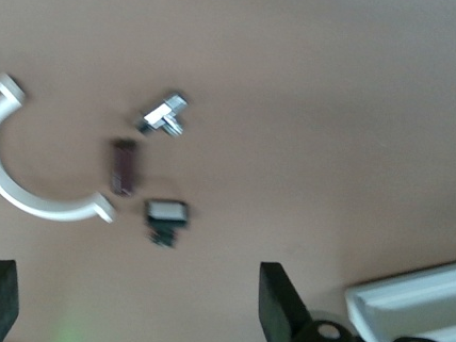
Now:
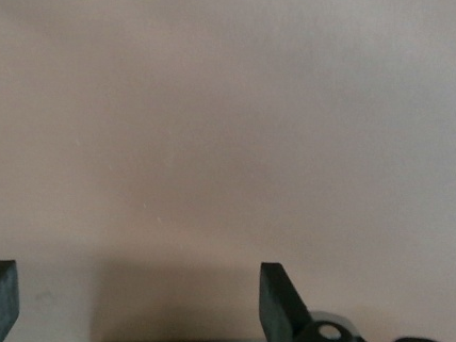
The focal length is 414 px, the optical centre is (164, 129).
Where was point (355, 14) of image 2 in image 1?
out of view
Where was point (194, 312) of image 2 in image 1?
[438, 231]
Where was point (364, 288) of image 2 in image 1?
out of view
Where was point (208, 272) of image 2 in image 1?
[443, 185]
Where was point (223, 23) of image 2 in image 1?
out of view
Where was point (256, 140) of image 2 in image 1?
out of view
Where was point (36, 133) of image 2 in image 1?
[263, 98]
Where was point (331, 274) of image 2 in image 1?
out of view
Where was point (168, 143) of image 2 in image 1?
[378, 69]
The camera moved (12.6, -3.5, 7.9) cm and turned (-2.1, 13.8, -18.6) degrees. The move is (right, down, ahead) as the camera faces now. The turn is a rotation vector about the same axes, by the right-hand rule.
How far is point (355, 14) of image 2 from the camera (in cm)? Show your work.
Same point in image 1: out of view, so can't triangulate
Estimated depth ≈ 35.5 cm
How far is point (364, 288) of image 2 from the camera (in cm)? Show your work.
Same point in image 1: out of view, so can't triangulate
Estimated depth ≈ 53.1 cm
